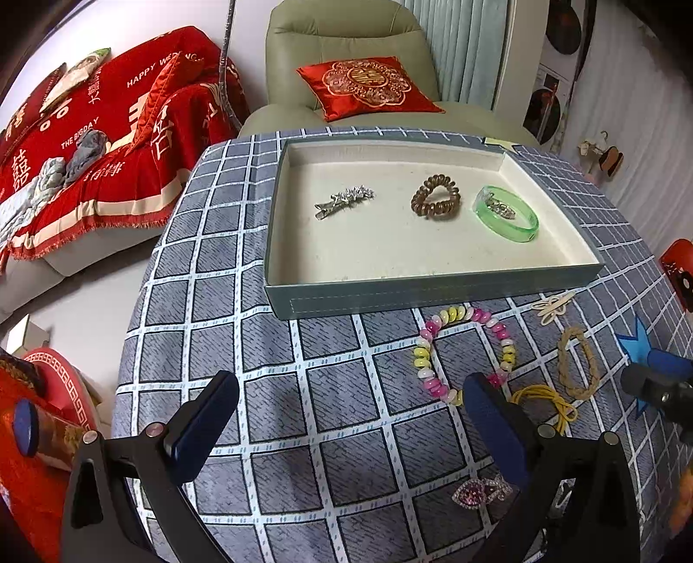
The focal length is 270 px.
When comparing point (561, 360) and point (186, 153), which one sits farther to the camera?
point (186, 153)

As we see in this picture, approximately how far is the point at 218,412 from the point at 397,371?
98 mm

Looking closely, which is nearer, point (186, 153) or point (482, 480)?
point (482, 480)

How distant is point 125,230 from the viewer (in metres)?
0.697

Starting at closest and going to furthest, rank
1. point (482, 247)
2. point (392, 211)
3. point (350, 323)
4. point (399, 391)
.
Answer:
1. point (399, 391)
2. point (350, 323)
3. point (482, 247)
4. point (392, 211)

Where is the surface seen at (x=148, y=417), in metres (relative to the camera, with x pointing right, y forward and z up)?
(-0.125, 0.119, -0.075)

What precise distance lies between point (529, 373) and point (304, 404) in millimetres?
144

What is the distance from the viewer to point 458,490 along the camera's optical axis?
0.344 feet

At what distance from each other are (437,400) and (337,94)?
0.894m

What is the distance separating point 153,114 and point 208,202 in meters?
0.776

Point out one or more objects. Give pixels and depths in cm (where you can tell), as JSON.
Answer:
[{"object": "red cushion", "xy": [368, 86], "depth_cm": 67.9}, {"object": "cream bow", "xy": [555, 303], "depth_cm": 17.3}, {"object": "silver hair clip", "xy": [344, 200], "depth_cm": 22.2}, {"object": "brown spiral hair tie", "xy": [435, 196]}, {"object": "grey-blue tray", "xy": [432, 289], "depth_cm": 15.4}, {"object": "yellow elastic", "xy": [545, 401], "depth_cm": 13.0}]

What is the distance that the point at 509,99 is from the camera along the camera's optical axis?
0.849m

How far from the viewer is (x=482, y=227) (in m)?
0.220

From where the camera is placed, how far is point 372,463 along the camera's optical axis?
0.382 ft

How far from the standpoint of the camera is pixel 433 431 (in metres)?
0.126

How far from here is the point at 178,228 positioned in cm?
21.0

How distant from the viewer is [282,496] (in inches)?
4.12

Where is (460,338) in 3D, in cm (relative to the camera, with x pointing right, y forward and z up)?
(7.1, 16.0, -2.7)
